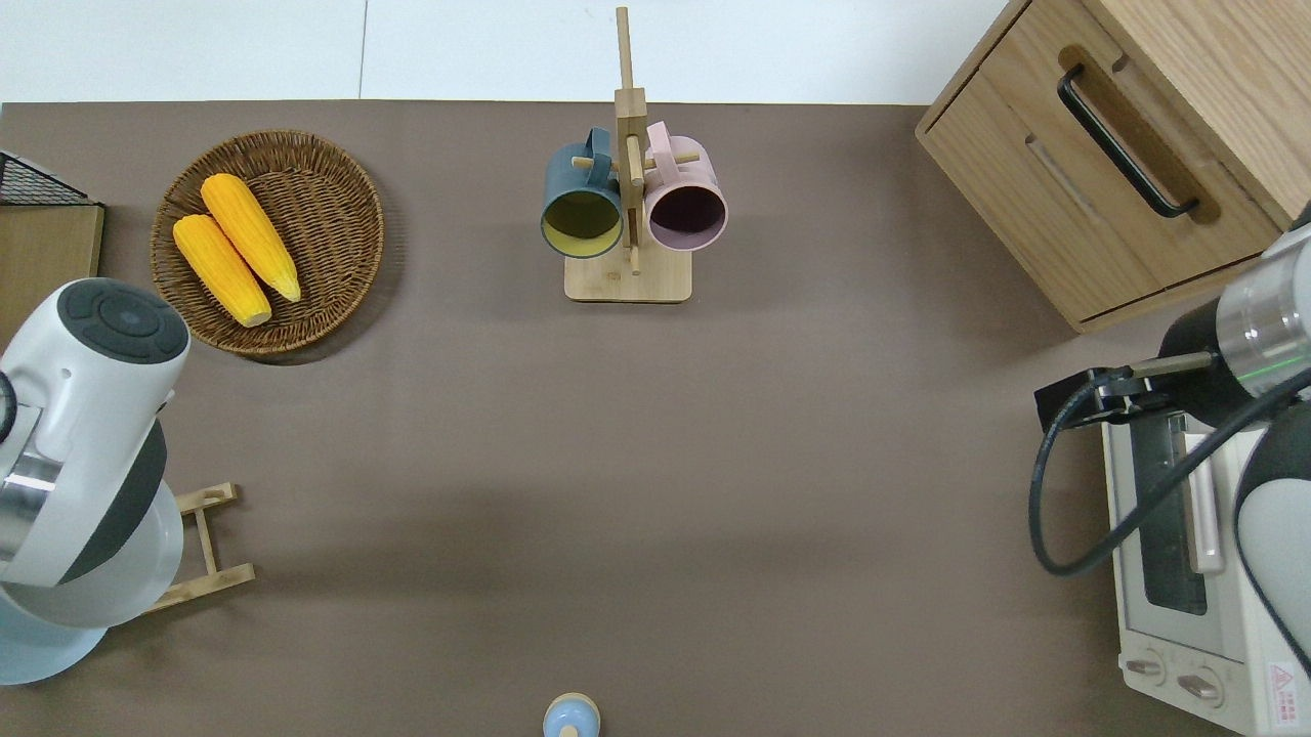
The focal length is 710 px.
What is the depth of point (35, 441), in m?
0.39
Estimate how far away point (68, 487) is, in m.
0.39
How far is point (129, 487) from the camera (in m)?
0.42
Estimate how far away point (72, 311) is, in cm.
40.9
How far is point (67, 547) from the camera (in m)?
0.39
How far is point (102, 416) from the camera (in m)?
0.41
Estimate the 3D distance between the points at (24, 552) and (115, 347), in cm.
11.8
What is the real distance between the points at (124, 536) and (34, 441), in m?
0.07
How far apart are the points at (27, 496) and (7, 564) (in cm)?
4.0
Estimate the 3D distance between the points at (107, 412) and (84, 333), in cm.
4.7
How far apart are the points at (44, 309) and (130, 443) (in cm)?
9.2
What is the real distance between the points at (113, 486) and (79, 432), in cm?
3.6
